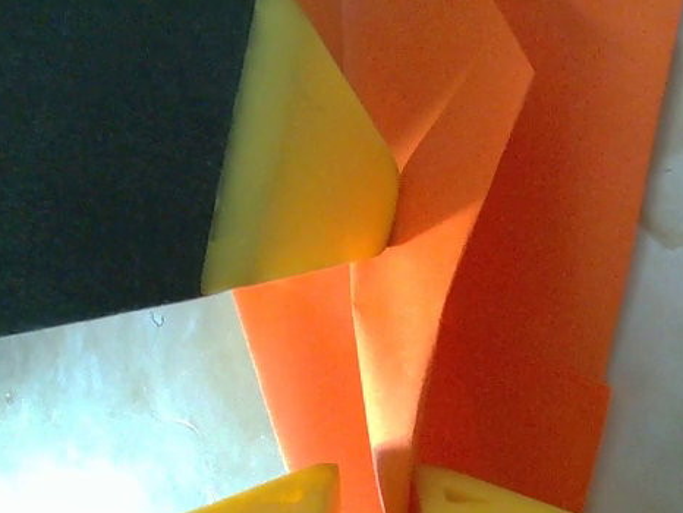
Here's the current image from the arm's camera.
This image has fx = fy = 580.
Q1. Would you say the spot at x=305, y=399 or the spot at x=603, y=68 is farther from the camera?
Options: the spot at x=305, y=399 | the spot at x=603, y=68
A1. the spot at x=305, y=399

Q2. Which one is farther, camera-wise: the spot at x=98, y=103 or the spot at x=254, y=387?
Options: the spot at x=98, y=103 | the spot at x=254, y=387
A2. the spot at x=254, y=387

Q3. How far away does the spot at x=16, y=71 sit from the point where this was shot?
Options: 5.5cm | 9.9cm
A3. 5.5cm

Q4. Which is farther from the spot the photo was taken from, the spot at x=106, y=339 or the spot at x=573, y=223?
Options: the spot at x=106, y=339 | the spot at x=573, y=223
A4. the spot at x=106, y=339

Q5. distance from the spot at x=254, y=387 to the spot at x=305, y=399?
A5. 1.8cm.

